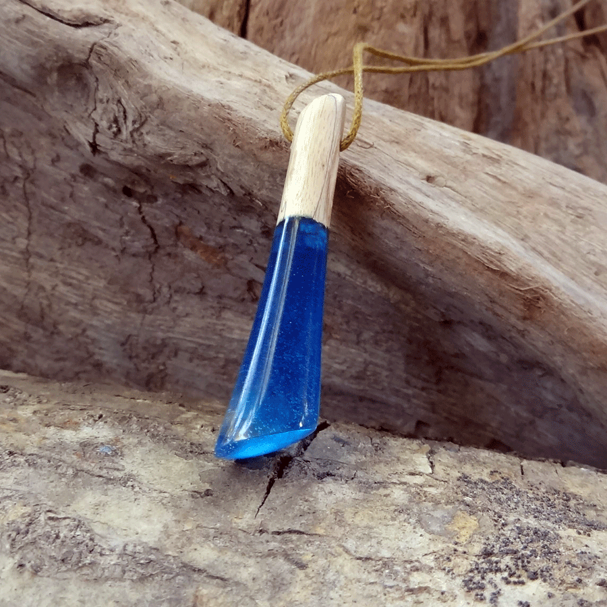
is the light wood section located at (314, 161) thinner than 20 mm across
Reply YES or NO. YES
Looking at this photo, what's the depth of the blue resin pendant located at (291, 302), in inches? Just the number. 4.6
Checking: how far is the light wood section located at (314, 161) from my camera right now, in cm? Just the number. 12.4
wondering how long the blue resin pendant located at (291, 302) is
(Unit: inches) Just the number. 2.1
